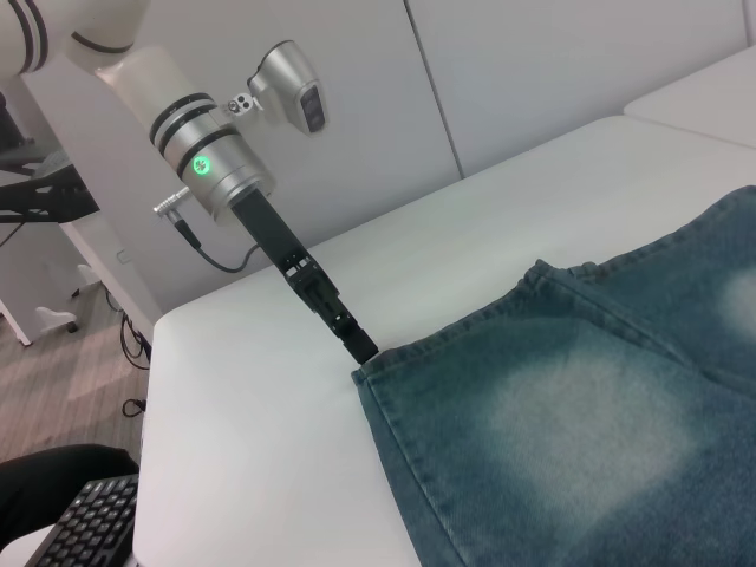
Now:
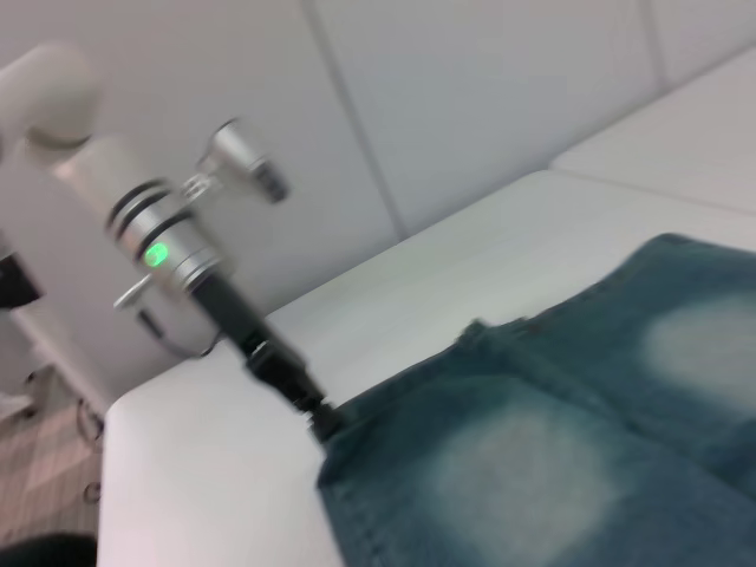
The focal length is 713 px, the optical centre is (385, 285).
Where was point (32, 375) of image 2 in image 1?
[77, 292]
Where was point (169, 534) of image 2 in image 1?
[216, 445]
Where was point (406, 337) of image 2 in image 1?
[465, 274]
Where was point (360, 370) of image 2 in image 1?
[415, 303]
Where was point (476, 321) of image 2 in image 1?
[538, 264]
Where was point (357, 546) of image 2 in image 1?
[407, 473]
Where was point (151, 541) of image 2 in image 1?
[198, 451]
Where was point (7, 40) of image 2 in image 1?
out of view
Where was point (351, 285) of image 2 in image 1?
[407, 219]
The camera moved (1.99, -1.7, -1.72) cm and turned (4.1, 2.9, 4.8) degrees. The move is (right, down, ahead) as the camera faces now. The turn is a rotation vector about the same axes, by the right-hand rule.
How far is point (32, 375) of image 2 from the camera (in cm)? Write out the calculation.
Same point in image 1: (77, 292)
Lens distortion: small
With the camera's turn undone = (77, 292) rotated by (-4.1, -2.9, -4.8) degrees = (36, 372)
Parallax in x = 36 − 32 = 4 px, too small to triangulate
Depth ≈ 381.6 cm
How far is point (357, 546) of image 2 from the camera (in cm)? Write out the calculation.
Same point in image 1: (407, 473)
Lens distortion: small
With the camera's turn undone = (407, 473) rotated by (-4.1, -2.9, -4.8) degrees = (389, 527)
Parallax in x = 389 − 357 = 32 px
Pixels from centre = 389 − 385 = 4 px
Depth = (focal length × move right − pixels from centre × move ahead) / parallax = (713 × 1.99 − 4 × (-1.72)) / 32 = (1418.87 − (-6.88)) / 32 = 1425.75 / 32 = 44.6 cm
